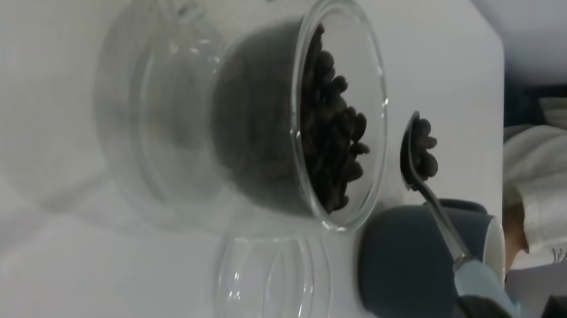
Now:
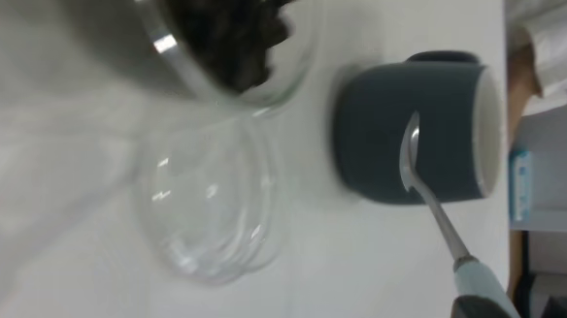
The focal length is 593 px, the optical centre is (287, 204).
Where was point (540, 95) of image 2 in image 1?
[527, 251]
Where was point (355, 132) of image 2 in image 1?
[380, 259]
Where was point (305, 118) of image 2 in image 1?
[339, 243]
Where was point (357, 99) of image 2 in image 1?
[383, 232]
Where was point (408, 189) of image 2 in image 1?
[423, 314]
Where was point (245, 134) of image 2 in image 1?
[294, 249]
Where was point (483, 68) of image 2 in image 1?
[491, 217]
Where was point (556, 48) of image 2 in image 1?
[544, 211]
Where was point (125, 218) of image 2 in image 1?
[205, 305]
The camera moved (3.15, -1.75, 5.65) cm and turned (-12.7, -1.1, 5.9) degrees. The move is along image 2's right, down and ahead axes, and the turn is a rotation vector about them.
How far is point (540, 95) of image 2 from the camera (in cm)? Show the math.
In image 1: (527, 251)
Lens distortion: small
Corrected for the turn = (527, 251) rotated by (12.7, 1.1, -5.9) degrees = (540, 93)
Disparity in y = 93 - 95 = -2 px, too small to triangulate
Estimated depth ~ 111.0 cm
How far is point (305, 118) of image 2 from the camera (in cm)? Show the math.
In image 1: (339, 243)
Lens distortion: small
Corrected for the turn = (339, 243) rotated by (12.7, 1.1, -5.9) degrees = (348, 105)
Disparity in x = 348 - 305 = 43 px
Pixels from centre = 348 - 287 = 61 px
Depth = (focal length * move right - pixels from centre * move ahead) / disparity = (593 * 3.15 - 61 * 5.65) / 43 = (1867.95 - 344.65) / 43 = 1523.3 / 43 = 35.4 cm
